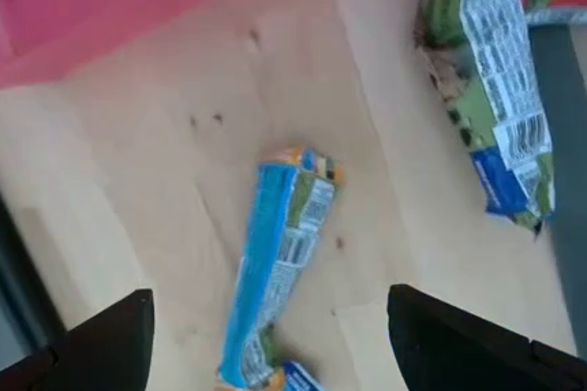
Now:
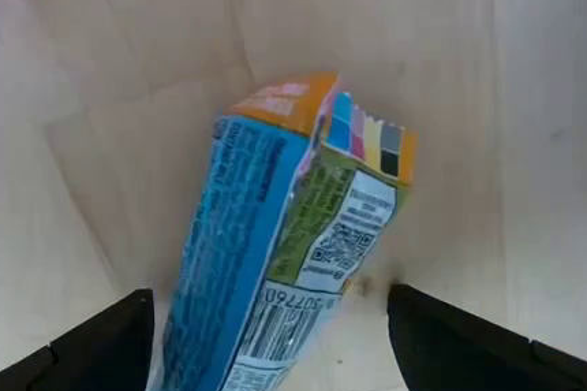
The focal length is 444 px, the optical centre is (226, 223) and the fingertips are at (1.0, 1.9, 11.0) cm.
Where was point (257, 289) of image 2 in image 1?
[282, 230]
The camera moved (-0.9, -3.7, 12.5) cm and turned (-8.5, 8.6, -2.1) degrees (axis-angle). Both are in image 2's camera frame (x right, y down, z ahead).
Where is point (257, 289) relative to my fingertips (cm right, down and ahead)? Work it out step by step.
In image 1: (282, 230)
Lens distortion: small
Without the rotation = (282, 230) rotated by (8.5, -8.6, 2.1) degrees = (216, 165)
Shift in y = 165 − 289 = -124 px
Pixels from centre = 165 − 223 = -58 px
Depth = (focal length × move down − pixels from centre × move ahead) ÷ shift = (444 × (-3.7) − (-58) × 12.5) ÷ (-124) = (-1642.8 − (-725)) ÷ (-124) = -917.8 ÷ (-124) = 7.4 cm
Right of the camera = (x − centre x) × depth ÷ focal length = (257 − 226) × 7.4 ÷ 444 = 0.5 cm
Down from the camera = (y − centre y) × depth ÷ focal length = (289 − 223) × 7.4 ÷ 444 = 1.1 cm
From the fingertips = (right, down, depth) − fingertips = (0.5, 1.1, 7.4) − (1.0, 1.9, 11.0) = (-0.5, -0.8, -3.6) cm
Would the fingertips close on that exact spot? no
